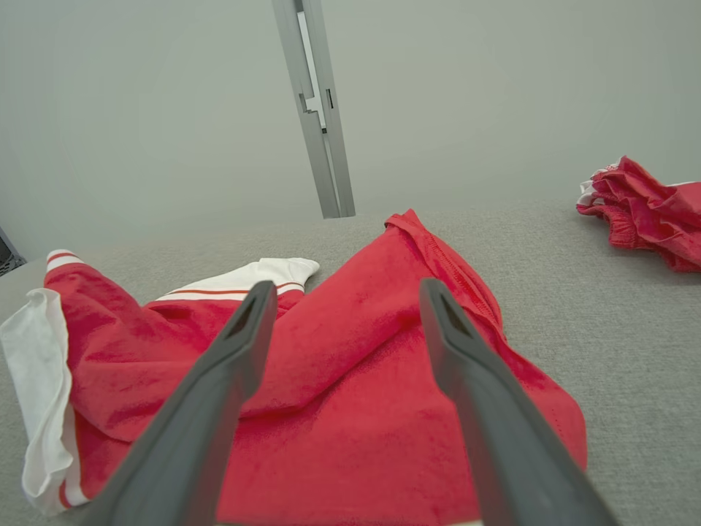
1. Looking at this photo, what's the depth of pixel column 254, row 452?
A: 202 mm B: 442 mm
A: 202 mm
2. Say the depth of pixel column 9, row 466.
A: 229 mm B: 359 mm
A: 229 mm
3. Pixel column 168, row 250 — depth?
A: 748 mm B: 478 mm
B: 478 mm
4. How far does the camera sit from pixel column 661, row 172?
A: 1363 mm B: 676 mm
B: 676 mm
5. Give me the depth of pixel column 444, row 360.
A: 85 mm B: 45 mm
A: 85 mm
